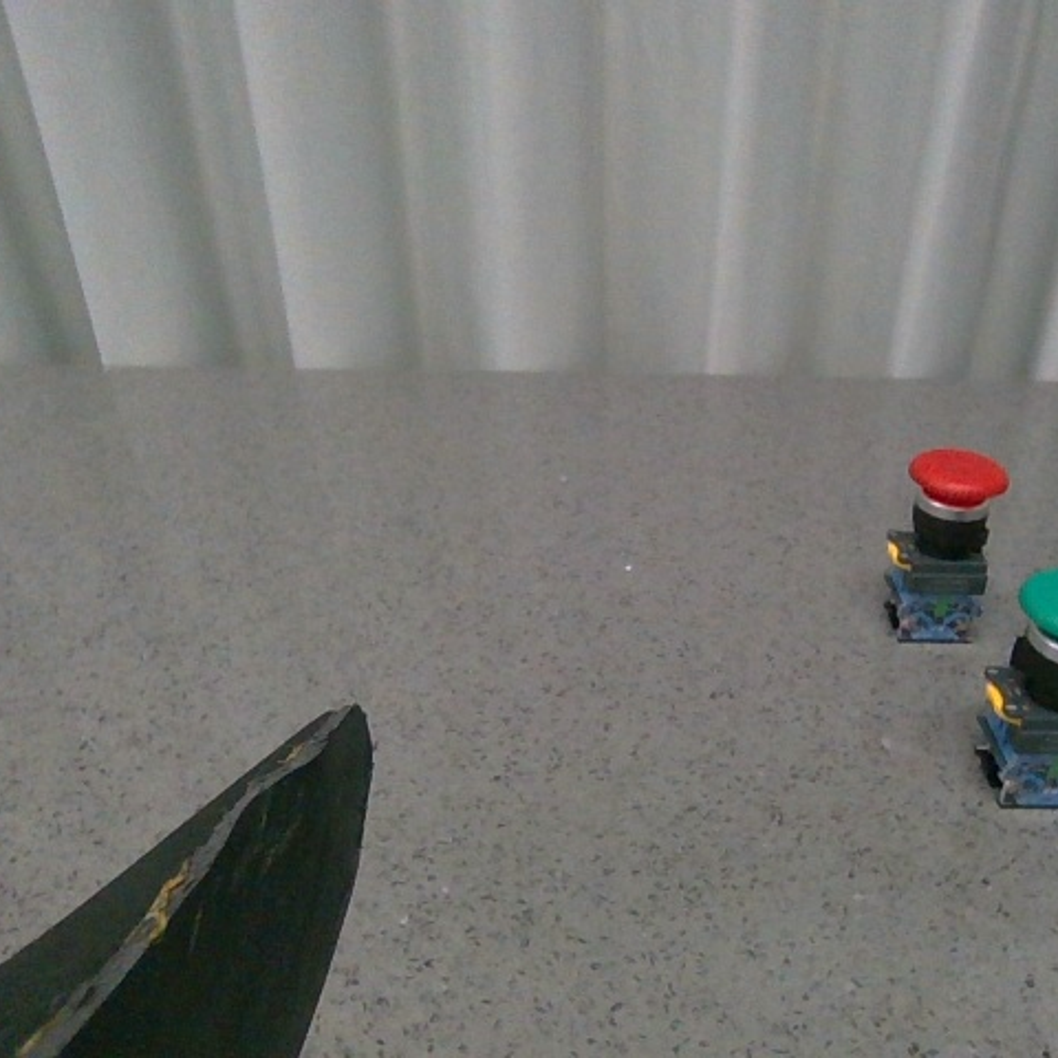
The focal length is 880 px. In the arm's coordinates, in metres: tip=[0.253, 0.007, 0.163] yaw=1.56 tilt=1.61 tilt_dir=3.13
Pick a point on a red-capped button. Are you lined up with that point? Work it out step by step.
Red-capped button: pixel (955, 474)
Where the gripper would land, going straight down: below the image
Offset right in the image ≈ 0.117 m
Offset up in the image ≈ 0.233 m
Image right, in the arm's axes = (cos(yaw), sin(yaw)) = (cos(1.56), sin(1.56)) = (0.011, 1.000)
Image up, in the arm's axes = (-sin(yaw), cos(yaw)) = (-1.000, 0.011)
Move = offset right × image right + offset up × image up = 0.117 × (0.011, 1.000) + 0.233 × (-1.000, 0.011) = (-0.232, 0.120) m
New position = tip + move = (0.253, 0.007) + (-0.232, 0.120) = (0.021, 0.127) m
Distance to move = √((-0.232)² + 0.120²) = 0.261 m
Lined up (within 0.02 m)? 0.261 ≥ 0.02, so no
